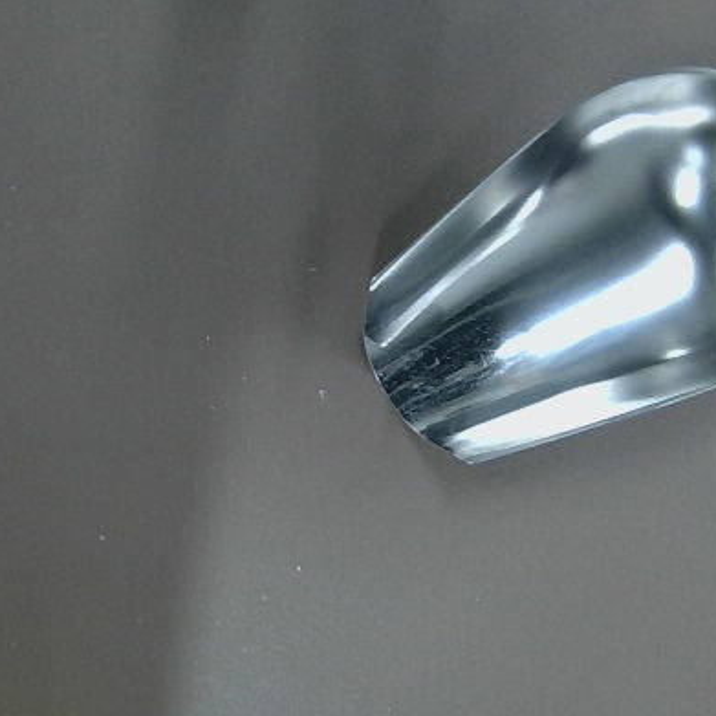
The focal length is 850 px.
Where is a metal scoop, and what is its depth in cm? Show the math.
Pixel: (650, 248)
Edges: (610, 90), (709, 389)
Span in the image = √((709 − 610)² + (389 − 90)²) = 315 px
True span ≈ 10.0 cm
Depth = focal length × true span / span in the image = 850 × 10.0 / 315 = 27.0 cm
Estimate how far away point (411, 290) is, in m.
0.281
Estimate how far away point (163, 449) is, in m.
0.297
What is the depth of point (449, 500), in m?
0.300
